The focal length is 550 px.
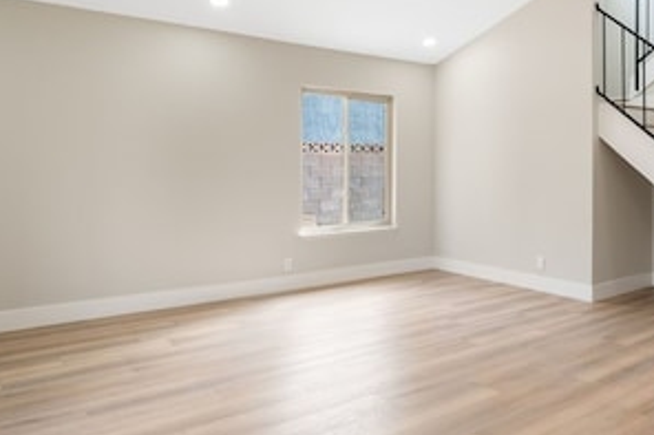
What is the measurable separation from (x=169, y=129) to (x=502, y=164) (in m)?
3.34

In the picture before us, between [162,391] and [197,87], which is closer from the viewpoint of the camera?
[162,391]

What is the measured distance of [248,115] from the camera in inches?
235

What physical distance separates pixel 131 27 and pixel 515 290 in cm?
443

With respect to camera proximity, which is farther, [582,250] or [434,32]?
[434,32]

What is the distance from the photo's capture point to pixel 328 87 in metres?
6.33

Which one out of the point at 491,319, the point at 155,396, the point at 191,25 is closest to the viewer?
the point at 155,396

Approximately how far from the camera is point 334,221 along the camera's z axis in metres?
6.62

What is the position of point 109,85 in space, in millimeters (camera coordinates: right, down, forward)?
(-1801, -1205, 5450)

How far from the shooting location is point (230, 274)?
19.7 ft

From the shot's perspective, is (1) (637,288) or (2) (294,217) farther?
(2) (294,217)

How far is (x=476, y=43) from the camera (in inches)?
241

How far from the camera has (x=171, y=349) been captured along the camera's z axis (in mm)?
4501

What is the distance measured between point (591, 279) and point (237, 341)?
3104mm

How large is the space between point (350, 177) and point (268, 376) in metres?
3.27

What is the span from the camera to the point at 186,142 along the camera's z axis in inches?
226

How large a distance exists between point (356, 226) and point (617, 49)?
375 cm

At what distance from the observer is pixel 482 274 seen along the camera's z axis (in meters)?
6.21

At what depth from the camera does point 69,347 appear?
473cm

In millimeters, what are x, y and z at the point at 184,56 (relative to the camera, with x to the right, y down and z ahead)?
(-1262, -1564, 5669)

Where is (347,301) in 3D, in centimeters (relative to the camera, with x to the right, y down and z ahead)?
(27, 79, 558)

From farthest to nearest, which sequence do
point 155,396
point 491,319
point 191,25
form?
1. point 191,25
2. point 491,319
3. point 155,396

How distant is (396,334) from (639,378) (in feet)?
6.08
